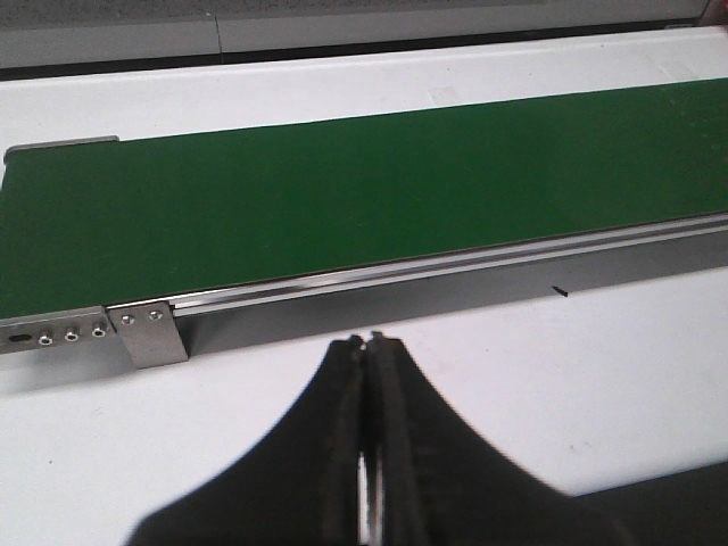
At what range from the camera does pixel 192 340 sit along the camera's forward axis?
391mm

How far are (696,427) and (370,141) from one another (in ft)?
0.980

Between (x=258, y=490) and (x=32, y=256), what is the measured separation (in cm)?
34.1

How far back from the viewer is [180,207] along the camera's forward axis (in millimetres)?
379

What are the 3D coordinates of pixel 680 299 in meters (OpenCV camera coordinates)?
(0.243, 0.040, 0.433)

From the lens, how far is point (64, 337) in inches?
12.83

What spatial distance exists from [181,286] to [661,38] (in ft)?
2.118

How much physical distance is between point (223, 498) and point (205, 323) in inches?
13.86

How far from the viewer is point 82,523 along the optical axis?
314 millimetres

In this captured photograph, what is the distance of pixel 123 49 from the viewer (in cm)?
57.4

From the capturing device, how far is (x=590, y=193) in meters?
0.401

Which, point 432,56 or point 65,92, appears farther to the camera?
point 432,56

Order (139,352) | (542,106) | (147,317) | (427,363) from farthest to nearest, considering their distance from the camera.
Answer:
(542,106)
(427,363)
(139,352)
(147,317)

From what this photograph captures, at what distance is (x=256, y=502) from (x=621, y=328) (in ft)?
1.332

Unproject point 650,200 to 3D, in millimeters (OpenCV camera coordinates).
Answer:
(202, -33, 399)

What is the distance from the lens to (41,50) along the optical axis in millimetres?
558

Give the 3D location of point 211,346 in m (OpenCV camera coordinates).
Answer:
(-0.107, 0.068, 0.389)

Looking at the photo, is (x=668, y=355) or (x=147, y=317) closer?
(x=147, y=317)

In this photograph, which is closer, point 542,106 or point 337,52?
point 542,106

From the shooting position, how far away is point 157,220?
37.0cm

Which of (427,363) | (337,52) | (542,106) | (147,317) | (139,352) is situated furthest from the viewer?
(337,52)

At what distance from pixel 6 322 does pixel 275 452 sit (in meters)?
0.304

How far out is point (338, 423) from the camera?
8.3 centimetres
